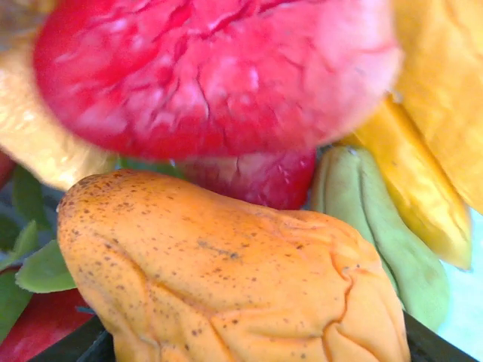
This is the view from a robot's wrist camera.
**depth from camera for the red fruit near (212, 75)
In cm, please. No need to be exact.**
About 7 cm.

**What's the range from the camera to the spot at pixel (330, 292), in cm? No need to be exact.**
About 6 cm.

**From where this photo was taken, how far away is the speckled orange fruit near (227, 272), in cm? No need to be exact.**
About 6 cm.

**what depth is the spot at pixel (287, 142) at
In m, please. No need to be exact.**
About 0.07 m.

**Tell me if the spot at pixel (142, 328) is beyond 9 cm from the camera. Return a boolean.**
False

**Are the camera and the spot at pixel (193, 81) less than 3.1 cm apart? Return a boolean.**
False

